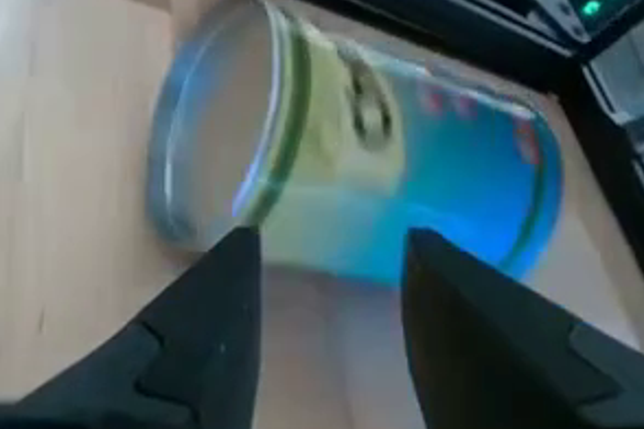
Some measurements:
Can you estimate how long the can at (x=327, y=143) is?
Answer:
About 11.9 cm.
Does a 11 cm opening suffice to grasp the can at (x=327, y=143) across its width? Return a boolean.
Answer:
True
